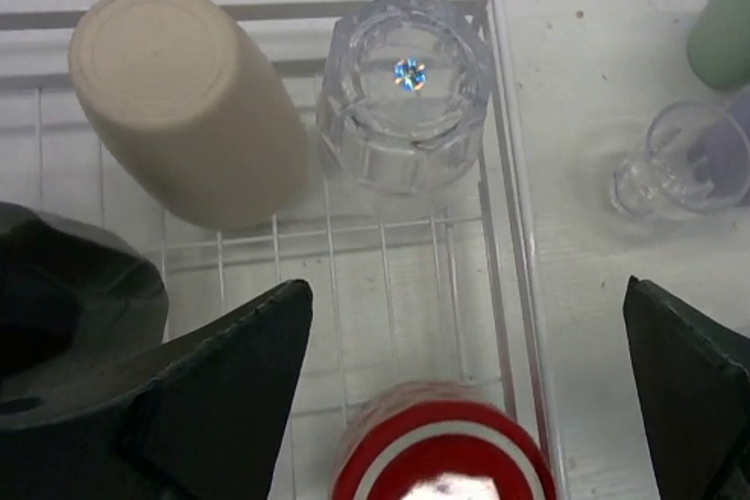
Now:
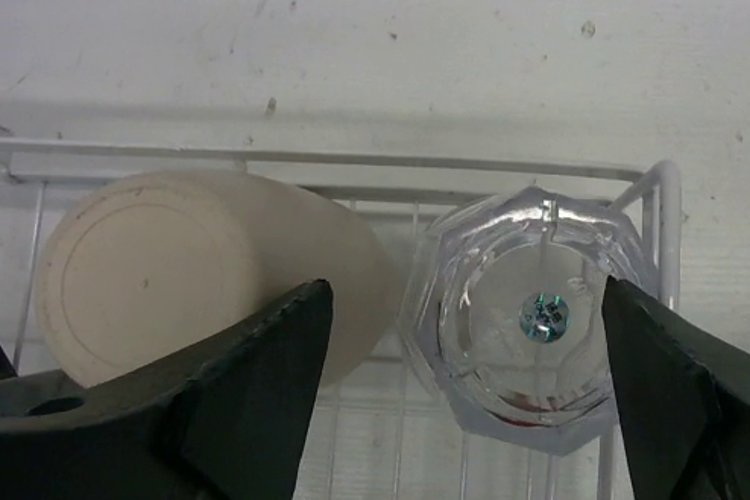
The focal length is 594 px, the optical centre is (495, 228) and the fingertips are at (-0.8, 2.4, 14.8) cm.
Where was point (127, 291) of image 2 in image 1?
[142, 59]
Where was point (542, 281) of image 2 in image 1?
[406, 56]
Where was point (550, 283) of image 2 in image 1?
[411, 56]
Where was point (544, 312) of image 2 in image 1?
[409, 71]
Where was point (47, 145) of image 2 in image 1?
out of view
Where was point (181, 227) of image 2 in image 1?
[177, 16]
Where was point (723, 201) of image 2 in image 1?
[545, 71]
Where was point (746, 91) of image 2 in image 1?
out of view
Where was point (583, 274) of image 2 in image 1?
[435, 49]
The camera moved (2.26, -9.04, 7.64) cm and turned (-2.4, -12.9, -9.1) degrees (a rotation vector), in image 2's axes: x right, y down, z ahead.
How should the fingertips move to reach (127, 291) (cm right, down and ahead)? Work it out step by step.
Match in image 1: (142, 59)
Lens distortion: small
Without the rotation = (142, 59) rotated by (2.4, 12.9, 9.1) degrees = (329, 9)
Disparity in y = 9 - 291 = -282 px
Pixels from centre = 9 - 228 = -219 px
Depth = (focal length * move down - pixels from centre * move ahead) / disparity = (594 * (-9.04) - (-219) * 7.64) / (-282) = (-5369.76 - (-1673.16)) / (-282) = -3696.6 / (-282) = 13.1 cm
Right of the camera = (x - centre x) * depth / focal length = (127 - 495) * 13.1 / 594 = -8.1 cm
Down from the camera = (y - centre y) * depth / focal length = (291 - 228) * 13.1 / 594 = 1.4 cm
From the fingertips = (right, down, depth) - fingertips = (-8.1, 1.4, 13.1) - (-0.8, 2.4, 14.8) = (-7.3, -1.0, -1.7) cm
Between the fingers? no
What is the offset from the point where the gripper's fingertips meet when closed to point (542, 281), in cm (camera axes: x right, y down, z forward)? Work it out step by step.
Match in image 1: (406, 56)
Lens distortion: small
Without the rotation = (406, 56) rotated by (2.4, 12.9, 9.1) degrees = (570, 28)
Disparity in y = 28 - 281 = -253 px
Pixels from centre = 28 - 228 = -200 px
Depth = (focal length * move down - pixels from centre * move ahead) / disparity = (594 * (-9.04) - (-200) * 7.64) / (-253) = (-5369.76 - (-1528)) / (-253) = -3841.76 / (-253) = 15.2 cm
Right of the camera = (x - centre x) * depth / focal length = (542 - 495) * 15.2 / 594 = 1.2 cm
Down from the camera = (y - centre y) * depth / focal length = (281 - 228) * 15.2 / 594 = 1.4 cm
From the fingertips = (right, down, depth) - fingertips = (1.2, 1.4, 15.2) - (-0.8, 2.4, 14.8) = (2.0, -1.0, 0.4) cm
Between the fingers? maybe
